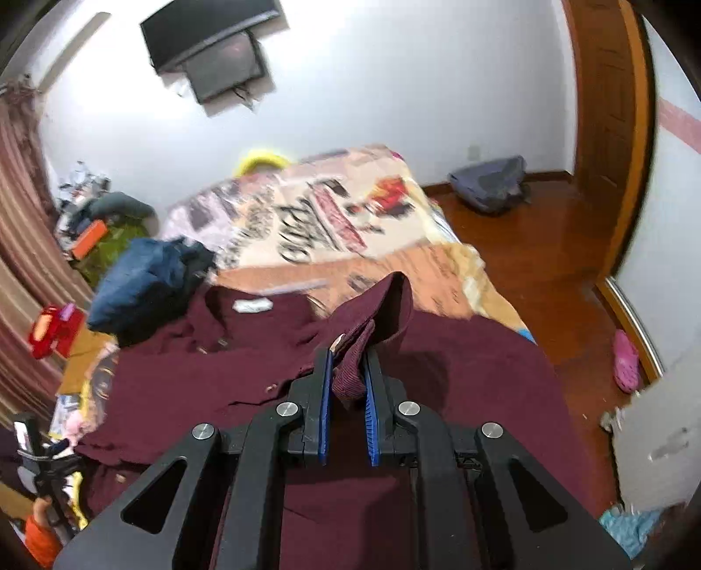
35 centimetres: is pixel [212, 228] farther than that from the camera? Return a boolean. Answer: true
